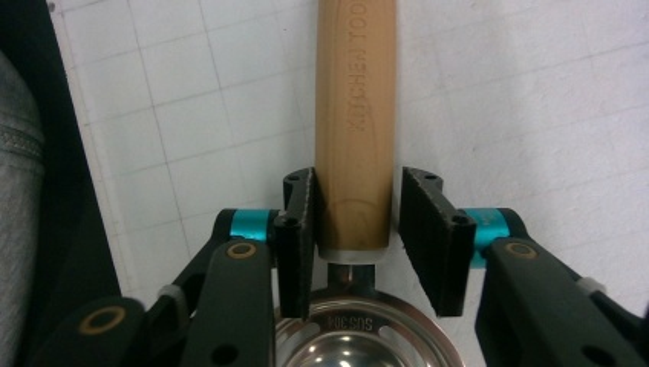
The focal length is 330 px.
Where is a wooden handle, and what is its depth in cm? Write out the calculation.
Location: (355, 98)
Edge pixels: (316, 131), (394, 131)
Size in pixels = 394 - 316 = 78 px
Physical size: about 2.1 cm
Depth = focal length * physical size / size in pixels = 330 * 2.1 / 78 = 8.9 cm
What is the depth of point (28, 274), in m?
0.187
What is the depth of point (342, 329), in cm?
8.4
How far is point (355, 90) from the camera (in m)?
0.086
